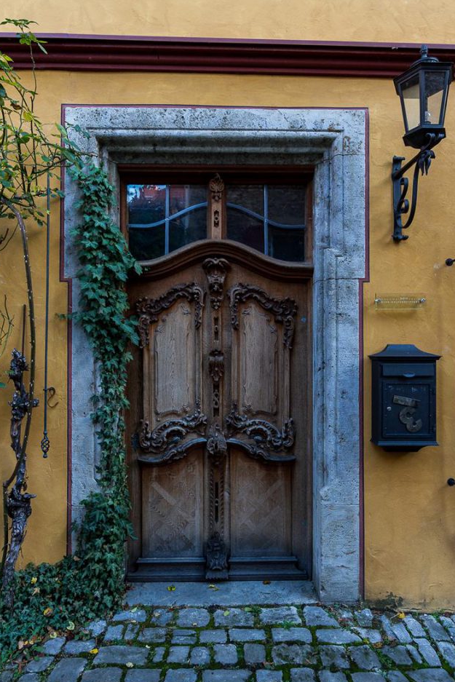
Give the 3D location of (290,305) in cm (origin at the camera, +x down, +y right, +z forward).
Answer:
(-27, 49, 371)

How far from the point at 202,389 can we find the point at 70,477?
1130 millimetres

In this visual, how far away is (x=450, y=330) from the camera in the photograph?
344 centimetres

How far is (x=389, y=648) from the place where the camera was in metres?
2.90

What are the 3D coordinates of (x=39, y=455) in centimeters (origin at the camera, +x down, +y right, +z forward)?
(80, -131, 335)

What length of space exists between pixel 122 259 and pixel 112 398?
0.98 metres

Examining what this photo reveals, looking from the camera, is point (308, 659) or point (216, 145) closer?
point (308, 659)

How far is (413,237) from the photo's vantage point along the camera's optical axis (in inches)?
135

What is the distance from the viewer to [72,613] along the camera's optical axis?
10.3 ft

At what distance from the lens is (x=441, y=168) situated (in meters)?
3.47

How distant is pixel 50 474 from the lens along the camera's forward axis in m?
3.34

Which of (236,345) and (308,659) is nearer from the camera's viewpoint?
(308,659)

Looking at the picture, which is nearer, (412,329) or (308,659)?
(308,659)

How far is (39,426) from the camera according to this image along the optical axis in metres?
3.37

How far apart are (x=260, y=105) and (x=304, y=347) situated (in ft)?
5.85

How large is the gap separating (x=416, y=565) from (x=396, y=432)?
98 cm

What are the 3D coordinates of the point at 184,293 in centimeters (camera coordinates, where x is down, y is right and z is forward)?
(-36, -33, 367)

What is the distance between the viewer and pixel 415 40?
3463 millimetres

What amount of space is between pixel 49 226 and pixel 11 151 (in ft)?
1.74

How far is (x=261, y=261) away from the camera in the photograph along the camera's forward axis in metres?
3.66

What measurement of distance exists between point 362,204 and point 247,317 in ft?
3.81
